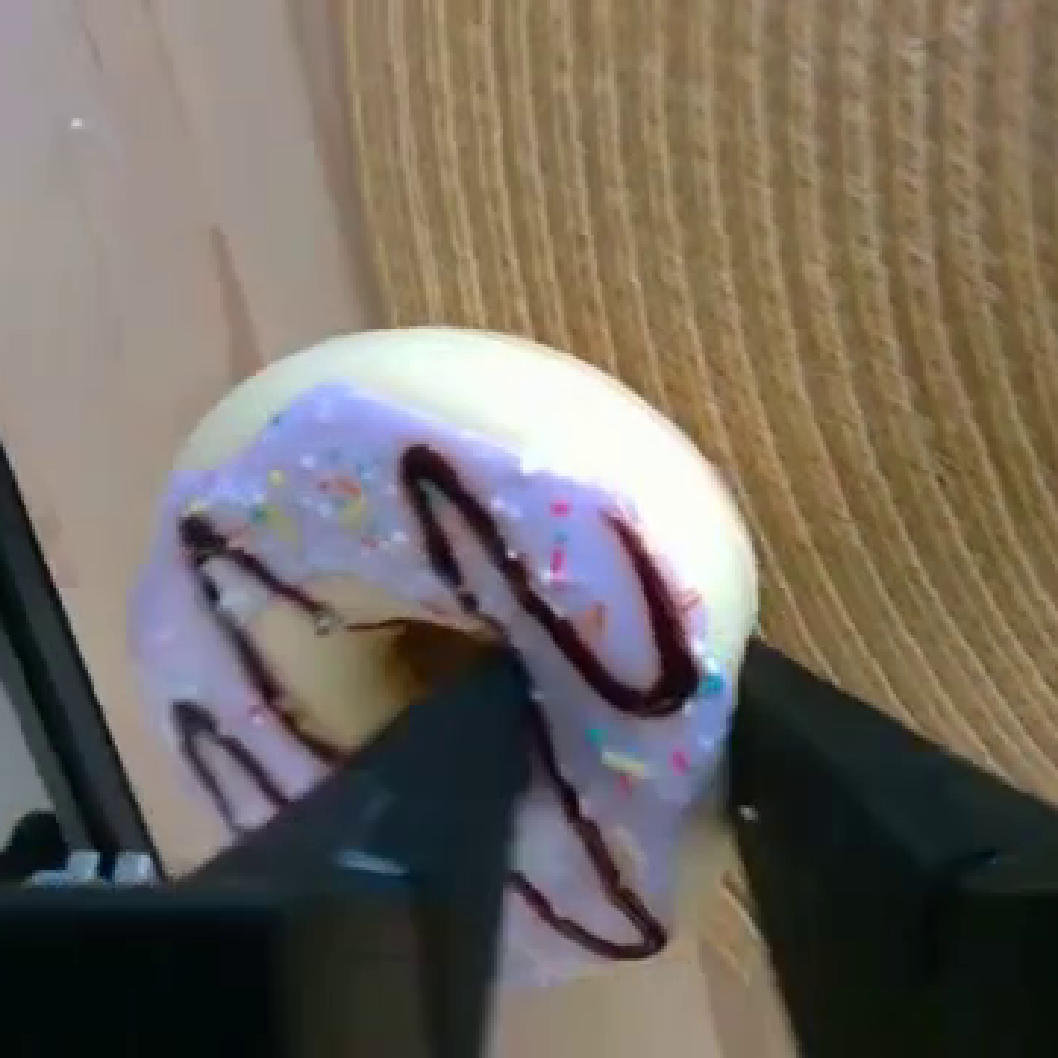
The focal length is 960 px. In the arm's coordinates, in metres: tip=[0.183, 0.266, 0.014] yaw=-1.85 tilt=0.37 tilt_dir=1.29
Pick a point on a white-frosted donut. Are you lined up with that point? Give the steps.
White-frosted donut: pixel (448, 589)
Spot straight below the gripper: (637, 694)
Offset right in the picture: about -0.013 m
Offset up in the picture: about 0.018 m
Picture right, in the arm's axes = (cos(yaw), sin(yaw)) = (cos(-1.85), sin(-1.85)) = (-0.276, -0.961)
Picture up, in the arm's axes = (-sin(yaw), cos(yaw)) = (0.961, -0.276)
Move = offset right * picture right + offset up * picture up = -0.013 * (-0.276, -0.961) + 0.018 * (0.961, -0.276) = (0.021, 0.008) m
New position = tip + move = (0.183, 0.266) + (0.021, 0.008) = (0.204, 0.274) m
Length of the move = sqrt(0.021^2 + 0.008^2) = 0.022 m
Lined up (within 0.02 m)? 0.022 >= 0.02, so no
